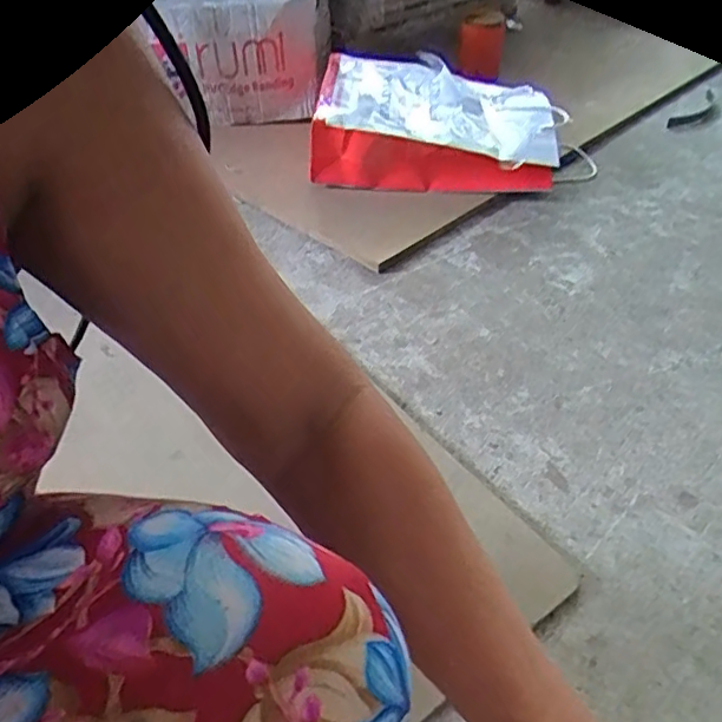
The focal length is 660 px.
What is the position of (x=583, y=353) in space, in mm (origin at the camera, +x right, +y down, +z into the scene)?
(260, -9, 775)

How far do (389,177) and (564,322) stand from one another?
0.345 m

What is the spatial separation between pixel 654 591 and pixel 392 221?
1.913 feet

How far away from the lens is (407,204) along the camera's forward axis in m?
0.958

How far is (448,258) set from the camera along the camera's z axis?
0.903 metres

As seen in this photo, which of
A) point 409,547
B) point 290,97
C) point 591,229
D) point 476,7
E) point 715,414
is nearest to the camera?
point 409,547

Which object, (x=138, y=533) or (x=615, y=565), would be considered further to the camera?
(x=615, y=565)

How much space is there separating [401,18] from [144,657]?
1.247 metres

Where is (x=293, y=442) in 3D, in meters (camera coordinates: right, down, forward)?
(-0.033, 0.039, 0.318)

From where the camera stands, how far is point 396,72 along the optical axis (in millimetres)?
1040

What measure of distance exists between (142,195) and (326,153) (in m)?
0.739

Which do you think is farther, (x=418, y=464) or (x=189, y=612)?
(x=418, y=464)

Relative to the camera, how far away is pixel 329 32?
1.144 meters

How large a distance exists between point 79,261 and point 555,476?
53.1cm

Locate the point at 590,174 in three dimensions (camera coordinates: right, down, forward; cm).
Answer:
(34.7, -28.2, 100.1)

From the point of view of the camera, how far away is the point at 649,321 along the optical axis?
2.618 feet

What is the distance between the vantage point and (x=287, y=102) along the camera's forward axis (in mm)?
1101

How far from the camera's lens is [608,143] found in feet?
3.318

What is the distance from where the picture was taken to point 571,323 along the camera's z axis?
2.653ft

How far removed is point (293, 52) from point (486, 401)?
66.9 centimetres

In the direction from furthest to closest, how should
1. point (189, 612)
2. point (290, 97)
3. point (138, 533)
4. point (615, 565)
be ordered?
point (290, 97) → point (615, 565) → point (138, 533) → point (189, 612)

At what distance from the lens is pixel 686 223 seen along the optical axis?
87.8 cm

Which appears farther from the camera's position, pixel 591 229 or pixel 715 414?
pixel 591 229
